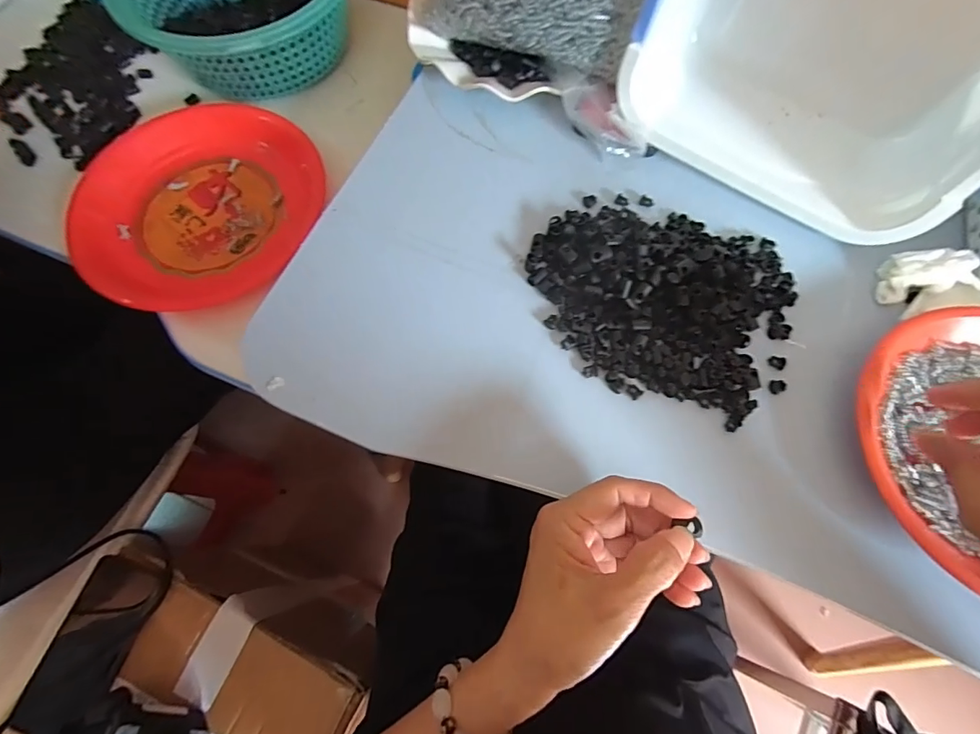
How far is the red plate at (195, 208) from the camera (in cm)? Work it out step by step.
Endpoints: (68, 204), (325, 203)
Real size ≈ 24.8 cm
Size in pixels = √((325 - 68)² + (204 - 203)²) = 257 px
Focal length ≈ 470 px
Distance from the camera = focal length × real size / size in pixels = 470 × 24.8 / 257 = 45.4 cm
